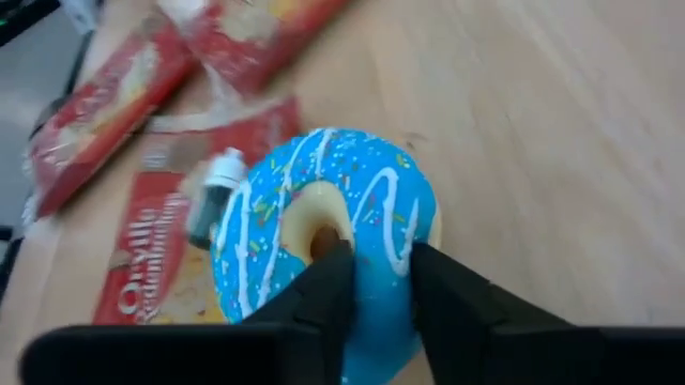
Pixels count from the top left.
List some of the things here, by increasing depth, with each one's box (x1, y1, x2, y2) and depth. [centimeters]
1. small bottle with white cap: [186, 148, 246, 250], 15.1 cm
2. red popcorn packet: [93, 97, 300, 324], 15.5 cm
3. red popcorn packet: [158, 0, 349, 94], 20.2 cm
4. red popcorn packet: [28, 10, 196, 217], 24.4 cm

